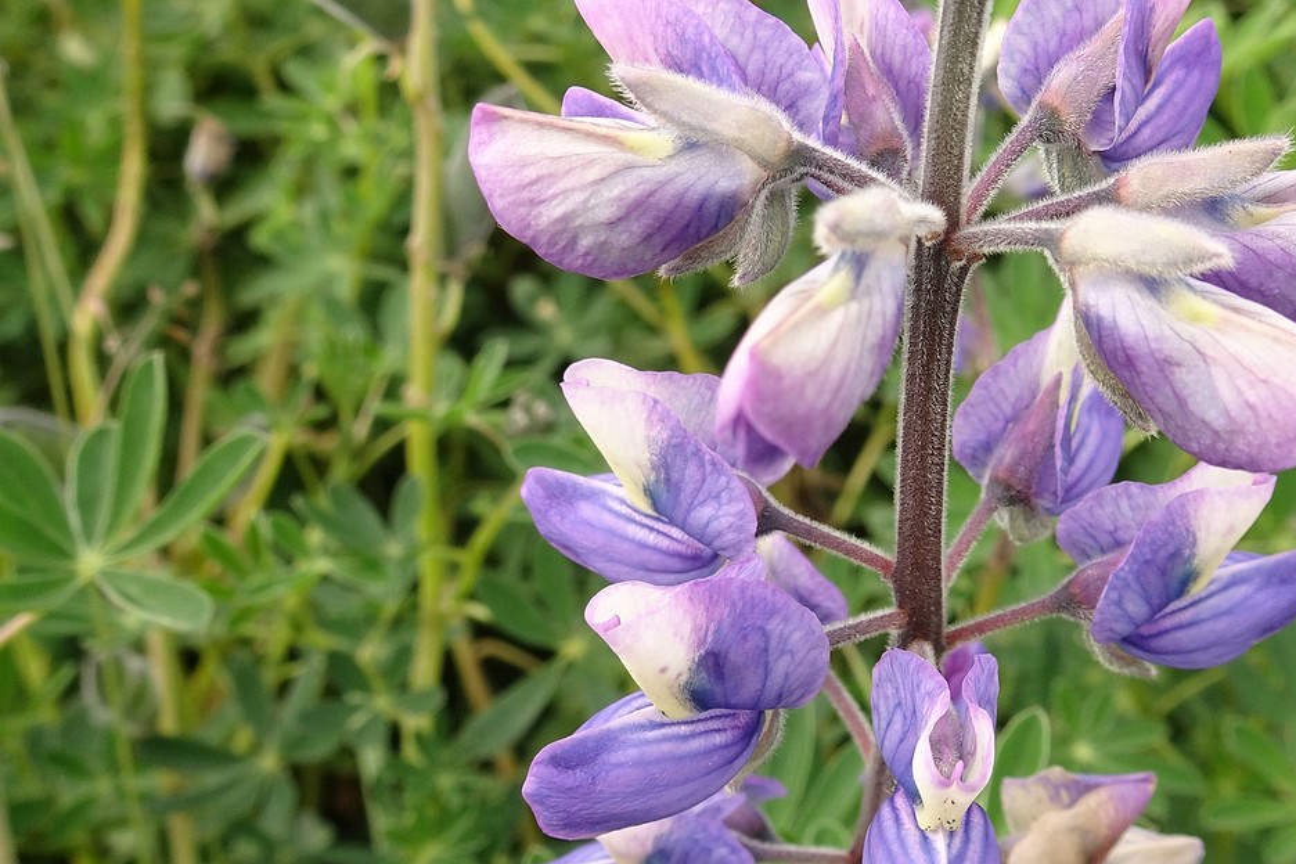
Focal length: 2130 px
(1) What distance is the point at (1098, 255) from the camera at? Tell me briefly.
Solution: I'd estimate 12.9 cm.
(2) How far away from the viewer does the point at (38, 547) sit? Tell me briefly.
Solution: Depth: 18.7 cm.
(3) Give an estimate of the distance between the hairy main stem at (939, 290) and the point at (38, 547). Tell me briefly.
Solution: I get 9.5 cm.
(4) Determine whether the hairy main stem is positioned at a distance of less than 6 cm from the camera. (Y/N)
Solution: N.
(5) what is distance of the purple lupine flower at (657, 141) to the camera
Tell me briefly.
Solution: About 13.5 cm.
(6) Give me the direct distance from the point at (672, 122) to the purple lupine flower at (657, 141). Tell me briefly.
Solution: It's about 0.2 cm.
